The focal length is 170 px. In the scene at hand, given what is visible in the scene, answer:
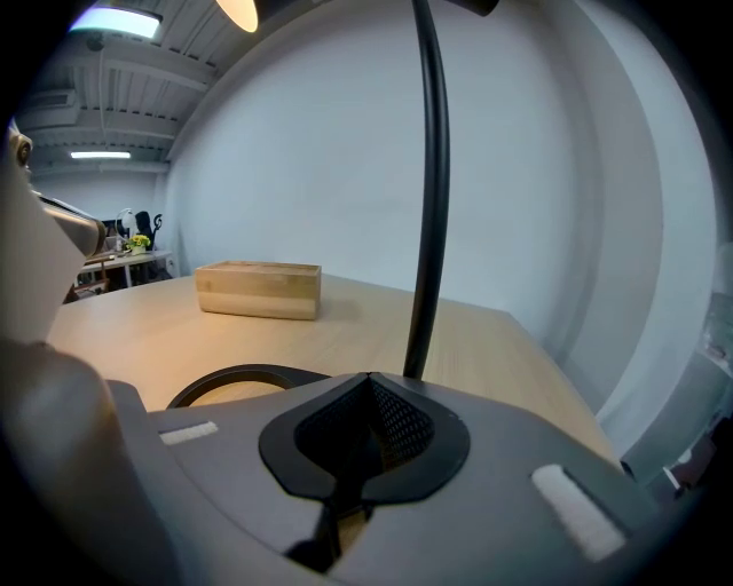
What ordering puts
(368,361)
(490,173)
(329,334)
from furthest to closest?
(490,173) → (329,334) → (368,361)

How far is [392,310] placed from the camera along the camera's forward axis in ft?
1.449

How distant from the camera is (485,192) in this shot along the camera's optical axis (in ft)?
1.530

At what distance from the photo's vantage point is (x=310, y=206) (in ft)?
2.308

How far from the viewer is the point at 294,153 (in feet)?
2.205

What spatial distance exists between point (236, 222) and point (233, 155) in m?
0.514

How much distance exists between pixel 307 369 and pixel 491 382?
274mm

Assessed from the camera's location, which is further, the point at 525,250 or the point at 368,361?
the point at 525,250

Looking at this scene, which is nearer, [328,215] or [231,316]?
[231,316]

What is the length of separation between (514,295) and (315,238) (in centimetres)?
82.2

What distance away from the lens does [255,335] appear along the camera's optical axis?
0.251 meters

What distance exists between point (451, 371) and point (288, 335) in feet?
0.887

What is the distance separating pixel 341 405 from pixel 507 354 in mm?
379

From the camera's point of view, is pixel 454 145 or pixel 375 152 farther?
pixel 375 152

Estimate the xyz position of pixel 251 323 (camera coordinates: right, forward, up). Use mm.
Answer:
(-215, 283, -65)

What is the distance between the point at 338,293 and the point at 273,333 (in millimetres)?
260

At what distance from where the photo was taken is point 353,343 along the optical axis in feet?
0.921

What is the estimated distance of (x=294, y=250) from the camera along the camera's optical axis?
782 mm

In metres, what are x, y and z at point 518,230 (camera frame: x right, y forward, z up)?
(0.503, 0.454, 0.193)

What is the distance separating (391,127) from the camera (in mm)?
512

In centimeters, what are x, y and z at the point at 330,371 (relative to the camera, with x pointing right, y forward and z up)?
(-4.9, 21.2, -10.9)

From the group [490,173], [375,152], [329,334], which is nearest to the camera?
[329,334]

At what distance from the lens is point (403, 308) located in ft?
1.534
